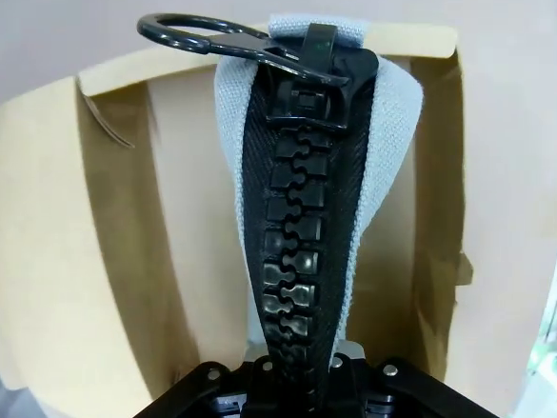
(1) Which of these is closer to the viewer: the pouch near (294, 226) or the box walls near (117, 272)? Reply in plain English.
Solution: For the pouch near (294, 226) versus the box walls near (117, 272), closer to the camera is the pouch.
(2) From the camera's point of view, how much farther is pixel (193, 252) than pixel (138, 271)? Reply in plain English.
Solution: Depth-wise, pixel (193, 252) exceeds pixel (138, 271) by 4.8 centimeters.
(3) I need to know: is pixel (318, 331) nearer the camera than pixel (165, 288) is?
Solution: yes
